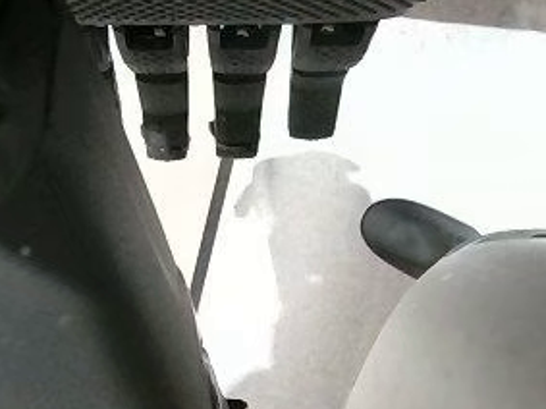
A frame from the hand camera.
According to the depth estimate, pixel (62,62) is 54 mm from the camera.
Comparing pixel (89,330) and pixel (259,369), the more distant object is pixel (259,369).
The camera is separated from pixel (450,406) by 102 mm.
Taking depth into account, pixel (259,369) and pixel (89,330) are 687 mm apart.
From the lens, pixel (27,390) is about 62 mm away.
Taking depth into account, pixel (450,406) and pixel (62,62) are 84 mm apart.
